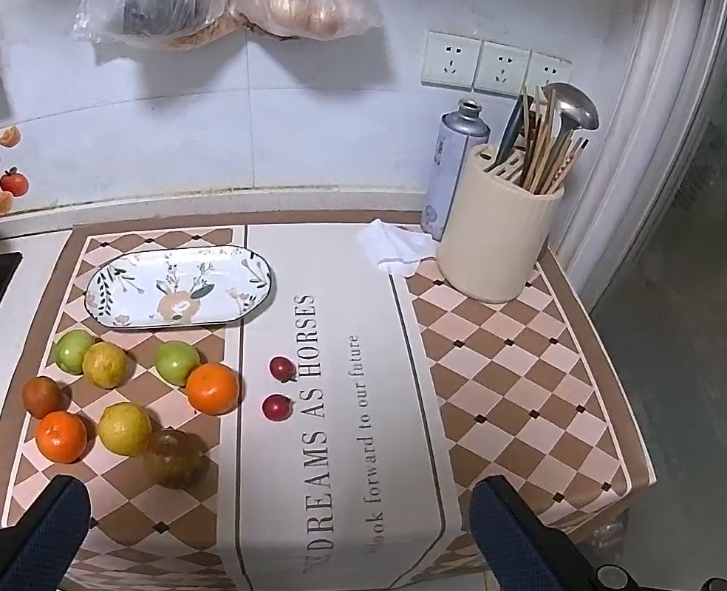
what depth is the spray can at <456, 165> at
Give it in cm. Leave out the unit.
68
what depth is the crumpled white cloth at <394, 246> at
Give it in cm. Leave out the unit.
73
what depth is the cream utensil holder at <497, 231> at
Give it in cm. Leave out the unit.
61
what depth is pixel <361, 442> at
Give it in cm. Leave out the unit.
50
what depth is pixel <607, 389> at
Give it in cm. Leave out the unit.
61
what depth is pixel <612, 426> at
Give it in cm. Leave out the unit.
56
